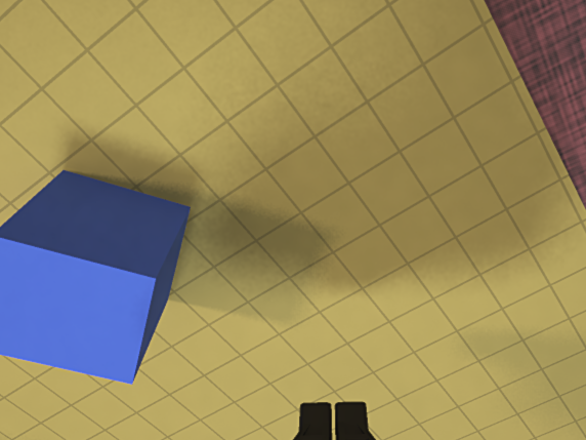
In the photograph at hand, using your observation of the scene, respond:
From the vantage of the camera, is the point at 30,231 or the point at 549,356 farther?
the point at 549,356

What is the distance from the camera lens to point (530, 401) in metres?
0.19

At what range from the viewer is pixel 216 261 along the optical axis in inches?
6.55

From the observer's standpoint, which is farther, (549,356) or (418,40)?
(549,356)

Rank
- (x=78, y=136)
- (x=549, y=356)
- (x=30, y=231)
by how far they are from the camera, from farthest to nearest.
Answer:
(x=549, y=356) > (x=78, y=136) > (x=30, y=231)

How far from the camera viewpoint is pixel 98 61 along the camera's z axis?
0.452ft

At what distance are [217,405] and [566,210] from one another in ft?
0.47

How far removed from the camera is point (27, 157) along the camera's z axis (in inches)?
5.99

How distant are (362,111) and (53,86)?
8.3 centimetres

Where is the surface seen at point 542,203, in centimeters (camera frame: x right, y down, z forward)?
(7.7, -0.5, 15.0)

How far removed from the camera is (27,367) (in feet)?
0.63

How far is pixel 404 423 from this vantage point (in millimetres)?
200

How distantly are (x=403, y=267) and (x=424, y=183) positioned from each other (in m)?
0.03

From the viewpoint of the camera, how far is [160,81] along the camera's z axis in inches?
5.49

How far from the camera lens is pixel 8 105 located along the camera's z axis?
0.476 ft

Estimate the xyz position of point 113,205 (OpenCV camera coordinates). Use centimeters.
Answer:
(-5.0, -0.4, 14.5)

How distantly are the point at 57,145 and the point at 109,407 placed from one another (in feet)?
0.35
